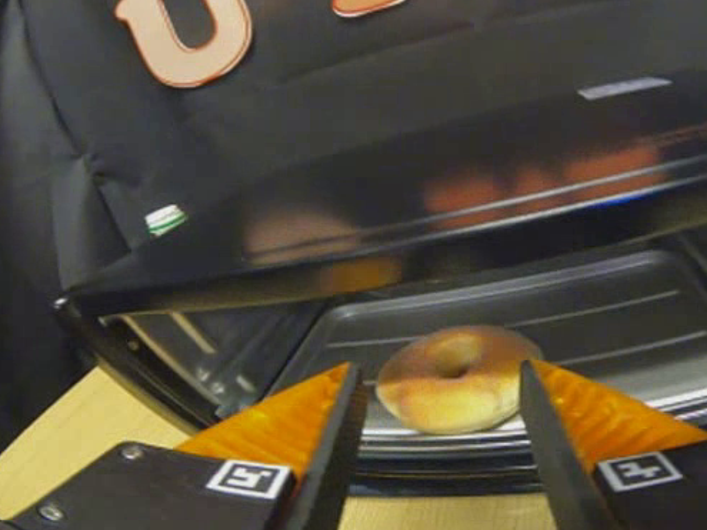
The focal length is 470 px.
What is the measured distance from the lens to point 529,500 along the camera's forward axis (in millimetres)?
184

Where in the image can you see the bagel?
(456, 380)

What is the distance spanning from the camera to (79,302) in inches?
7.02

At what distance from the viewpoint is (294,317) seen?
0.312 m

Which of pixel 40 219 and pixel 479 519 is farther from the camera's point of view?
pixel 40 219

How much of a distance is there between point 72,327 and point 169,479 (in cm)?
14.4

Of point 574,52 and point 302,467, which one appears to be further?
point 574,52

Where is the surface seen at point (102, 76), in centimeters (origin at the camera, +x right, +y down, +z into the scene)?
(-58.5, -44.5, 85.6)

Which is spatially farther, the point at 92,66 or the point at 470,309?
the point at 92,66

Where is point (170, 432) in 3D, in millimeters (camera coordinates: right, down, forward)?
(-168, 173, 373)

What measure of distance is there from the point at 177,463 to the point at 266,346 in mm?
202

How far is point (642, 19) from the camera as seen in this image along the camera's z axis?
1.574 ft

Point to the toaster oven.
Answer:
(567,245)

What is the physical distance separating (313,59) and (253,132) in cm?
19.9

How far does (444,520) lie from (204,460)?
0.556 feet

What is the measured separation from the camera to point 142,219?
3.557 ft

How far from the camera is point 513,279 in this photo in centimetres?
26.3

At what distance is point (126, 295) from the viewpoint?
6.33 inches

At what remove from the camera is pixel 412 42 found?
62.8 centimetres
